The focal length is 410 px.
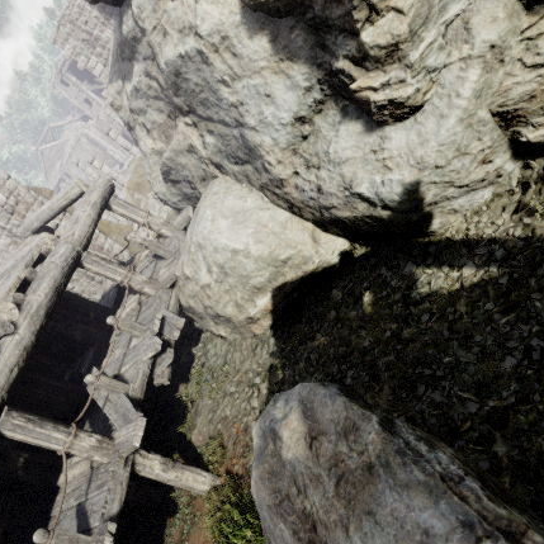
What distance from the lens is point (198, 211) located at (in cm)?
907

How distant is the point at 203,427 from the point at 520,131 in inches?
299

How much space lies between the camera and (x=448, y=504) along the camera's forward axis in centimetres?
189

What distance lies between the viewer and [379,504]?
214 cm

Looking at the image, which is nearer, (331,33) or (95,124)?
(331,33)

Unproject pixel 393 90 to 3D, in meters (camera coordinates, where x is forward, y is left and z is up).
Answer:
(5.39, -1.47, 2.17)

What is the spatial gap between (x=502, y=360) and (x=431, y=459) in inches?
120

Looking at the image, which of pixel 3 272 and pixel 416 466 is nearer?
pixel 416 466

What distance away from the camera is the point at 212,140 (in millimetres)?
8872

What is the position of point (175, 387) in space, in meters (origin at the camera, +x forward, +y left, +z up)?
(10.44, 2.60, -3.13)

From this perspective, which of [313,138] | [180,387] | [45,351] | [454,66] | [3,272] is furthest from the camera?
[45,351]

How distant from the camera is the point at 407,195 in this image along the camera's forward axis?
19.0 feet

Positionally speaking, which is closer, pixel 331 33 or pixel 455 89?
pixel 455 89

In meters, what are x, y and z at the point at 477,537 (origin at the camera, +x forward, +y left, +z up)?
(1.71, -0.91, -1.18)

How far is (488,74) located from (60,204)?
969 cm

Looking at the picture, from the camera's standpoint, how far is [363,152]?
20.1 feet

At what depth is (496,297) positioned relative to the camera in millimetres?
5128

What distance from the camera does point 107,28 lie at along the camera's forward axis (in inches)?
906

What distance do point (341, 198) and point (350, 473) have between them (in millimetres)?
4853

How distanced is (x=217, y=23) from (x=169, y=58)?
5.07ft

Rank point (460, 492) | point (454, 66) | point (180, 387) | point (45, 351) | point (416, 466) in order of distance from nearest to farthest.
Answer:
point (460, 492)
point (416, 466)
point (454, 66)
point (180, 387)
point (45, 351)

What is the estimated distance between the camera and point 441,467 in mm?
2079

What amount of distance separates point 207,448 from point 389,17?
744cm
